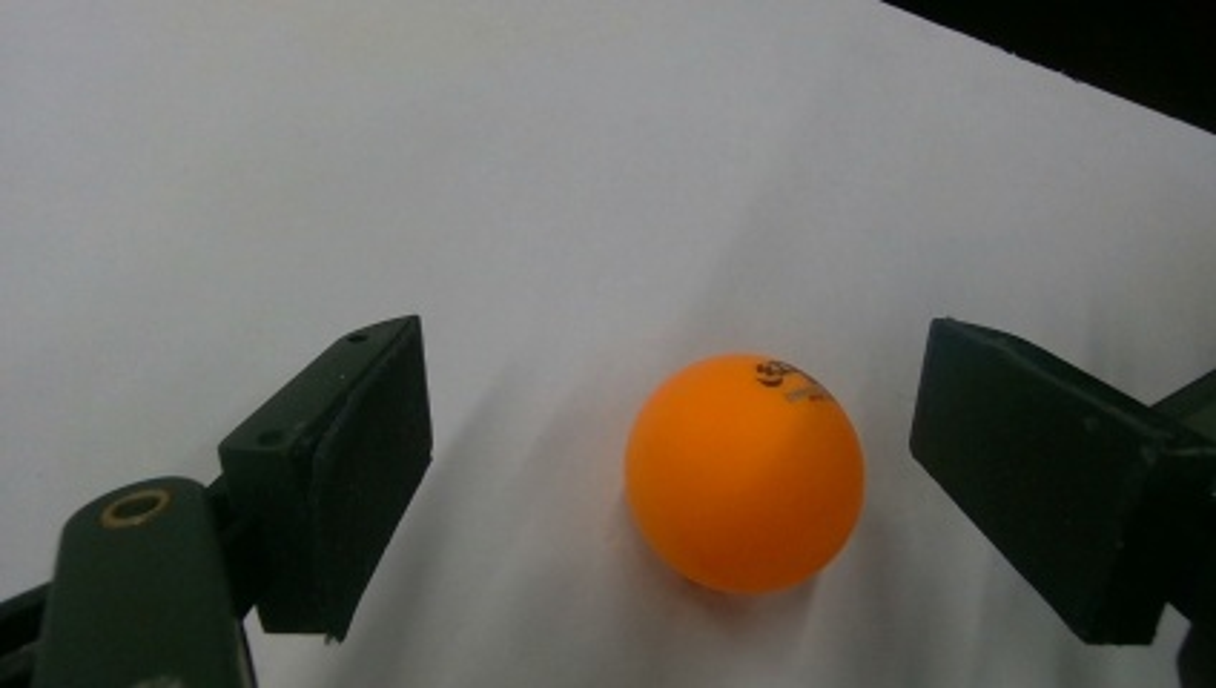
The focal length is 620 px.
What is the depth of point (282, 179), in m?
0.15
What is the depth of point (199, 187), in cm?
14.3
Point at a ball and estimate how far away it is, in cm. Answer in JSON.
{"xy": [744, 474], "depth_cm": 9.1}
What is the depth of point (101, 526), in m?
0.06
